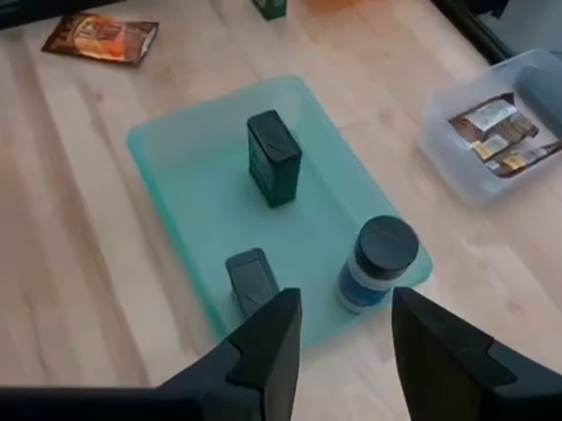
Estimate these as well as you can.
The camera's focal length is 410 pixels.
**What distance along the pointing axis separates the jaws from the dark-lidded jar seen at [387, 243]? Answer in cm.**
about 18.1 centimetres

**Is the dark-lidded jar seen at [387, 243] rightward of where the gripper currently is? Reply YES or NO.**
YES

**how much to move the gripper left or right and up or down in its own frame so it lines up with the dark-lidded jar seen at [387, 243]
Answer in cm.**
right 4.7 centimetres and down 5.8 centimetres

